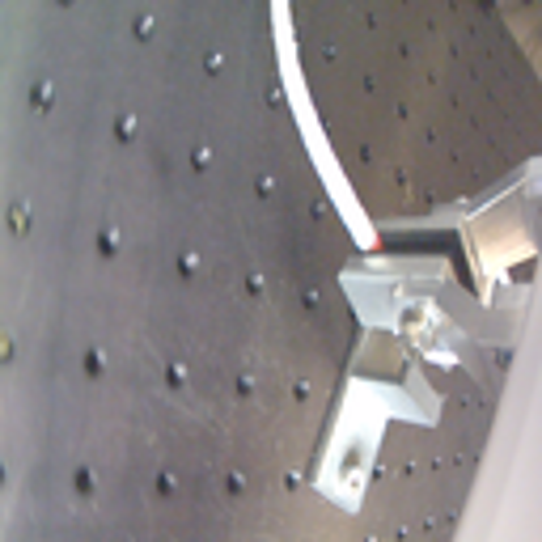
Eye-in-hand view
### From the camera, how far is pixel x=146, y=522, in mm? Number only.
118

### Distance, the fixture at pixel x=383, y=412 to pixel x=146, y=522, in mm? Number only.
102

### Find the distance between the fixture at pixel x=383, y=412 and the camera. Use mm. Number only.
176

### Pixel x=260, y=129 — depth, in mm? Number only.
146

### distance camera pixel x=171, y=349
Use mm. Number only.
125

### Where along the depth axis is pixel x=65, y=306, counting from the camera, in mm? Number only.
107

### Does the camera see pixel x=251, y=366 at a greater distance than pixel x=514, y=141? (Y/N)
N.

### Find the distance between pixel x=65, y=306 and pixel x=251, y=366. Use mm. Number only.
61

